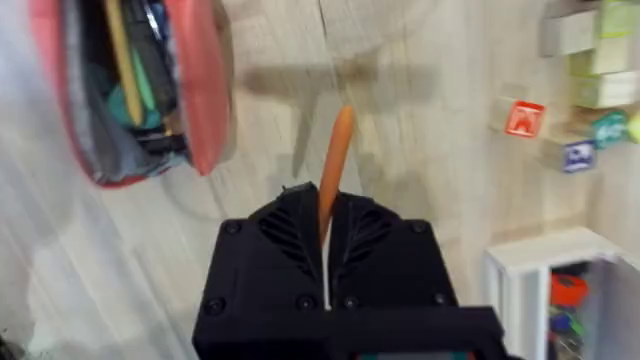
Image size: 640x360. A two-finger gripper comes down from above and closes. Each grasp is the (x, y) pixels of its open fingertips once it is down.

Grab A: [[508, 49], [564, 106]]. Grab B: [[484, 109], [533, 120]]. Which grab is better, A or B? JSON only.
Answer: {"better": "B", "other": "misses"}

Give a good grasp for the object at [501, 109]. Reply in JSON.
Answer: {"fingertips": [[502, 142], [514, 84]]}

